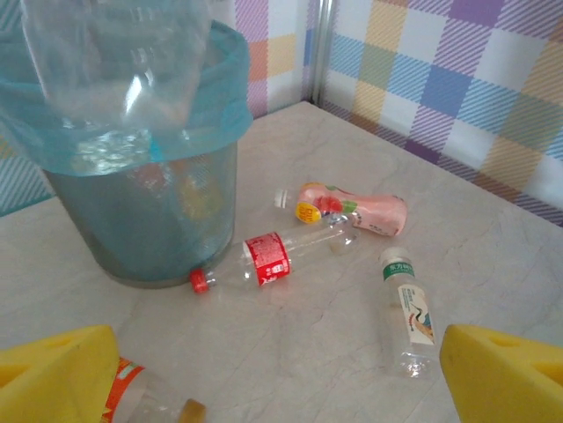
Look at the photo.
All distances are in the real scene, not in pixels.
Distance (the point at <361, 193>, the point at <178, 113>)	43 cm.
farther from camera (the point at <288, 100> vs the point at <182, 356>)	The point at <288, 100>.
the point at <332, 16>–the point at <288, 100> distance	23 cm.
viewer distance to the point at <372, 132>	90 cm.
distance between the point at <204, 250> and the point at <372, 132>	62 cm.
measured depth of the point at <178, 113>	30 cm.
